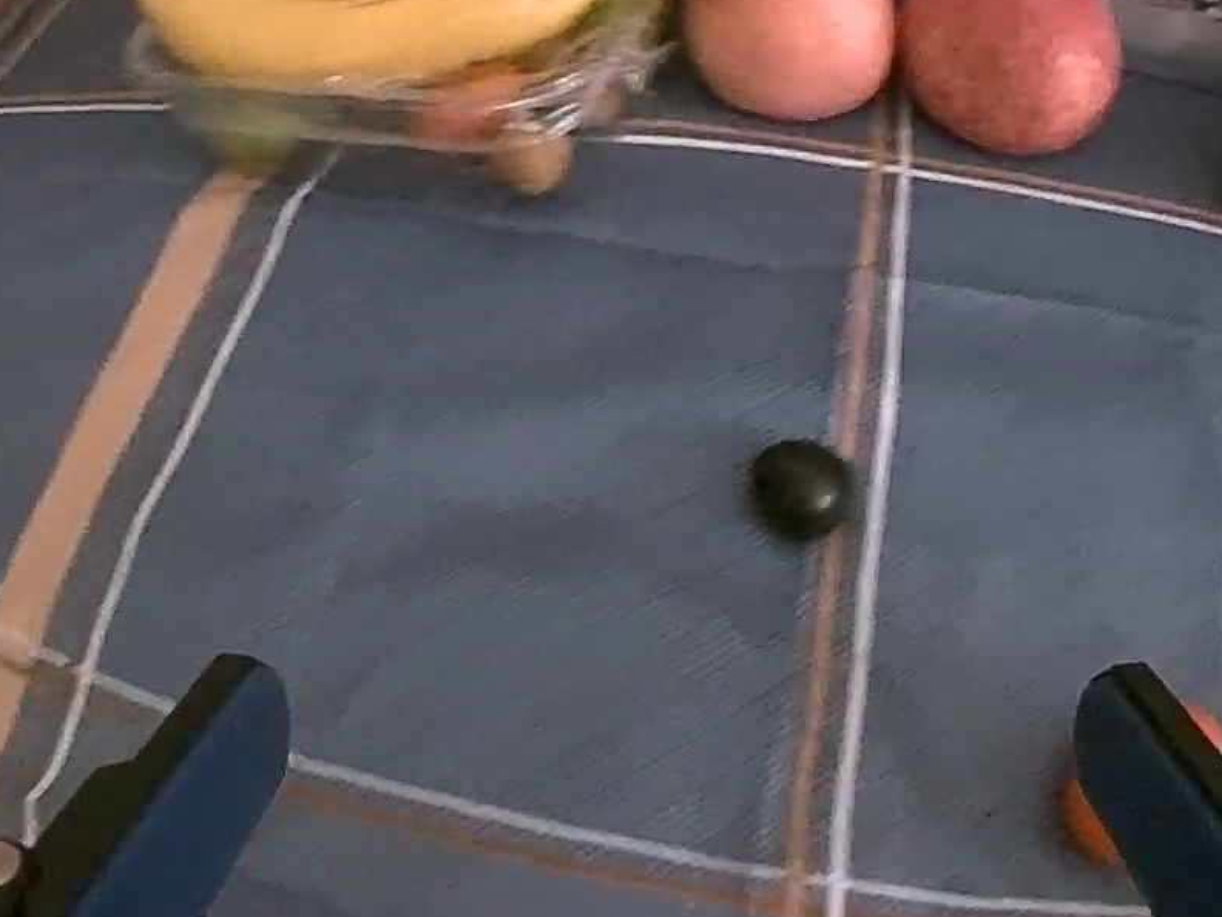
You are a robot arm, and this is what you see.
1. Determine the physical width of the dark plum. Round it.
Roughly 3 centimetres.
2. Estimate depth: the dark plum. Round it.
Roughly 23 centimetres.
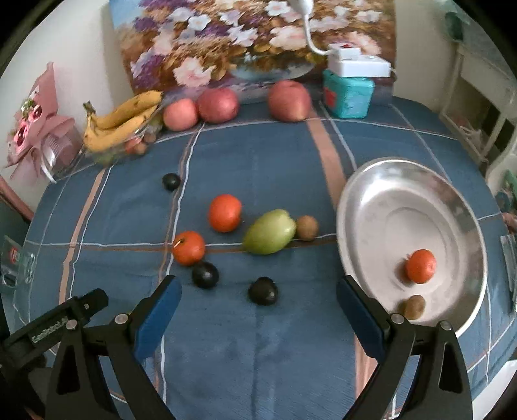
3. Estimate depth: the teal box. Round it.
Roughly 26 centimetres.
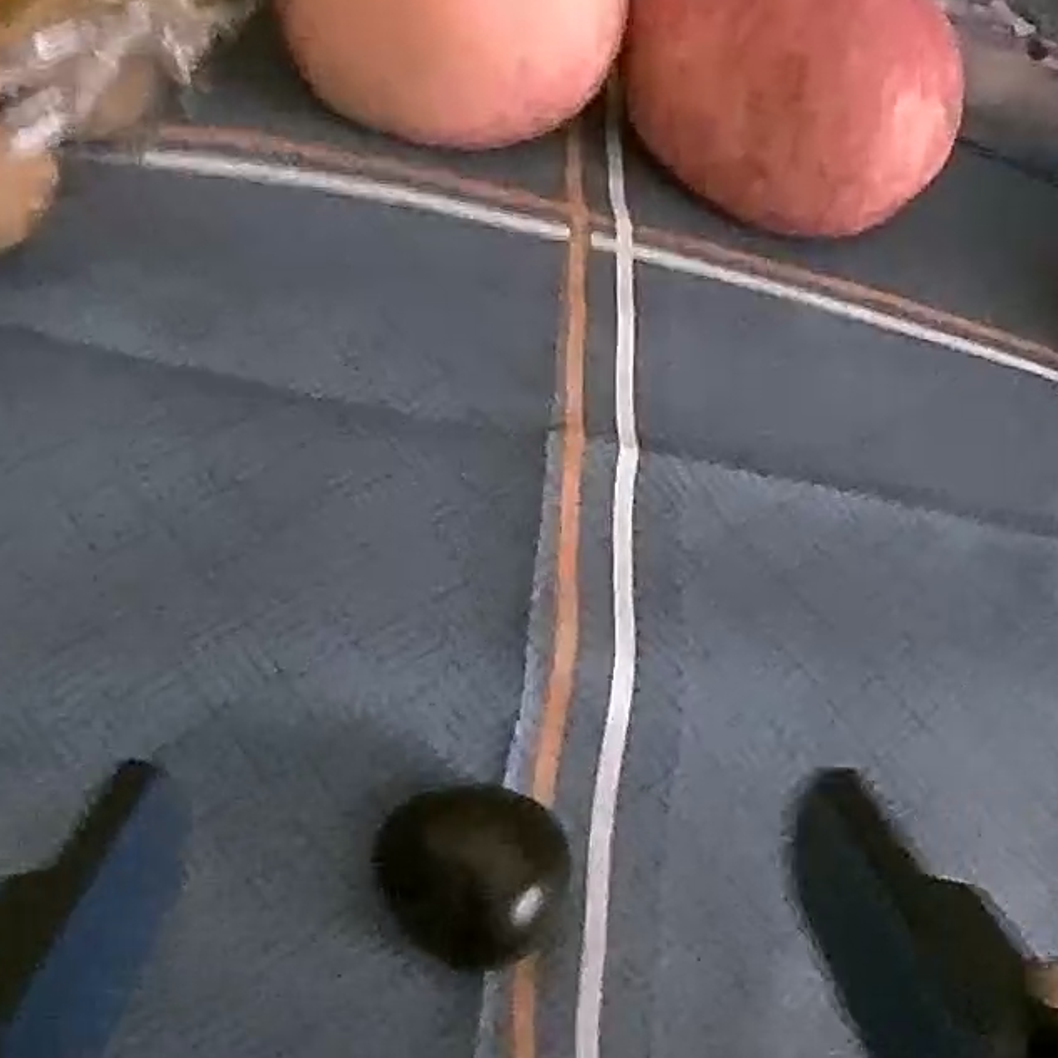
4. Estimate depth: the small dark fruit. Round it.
Roughly 12 centimetres.
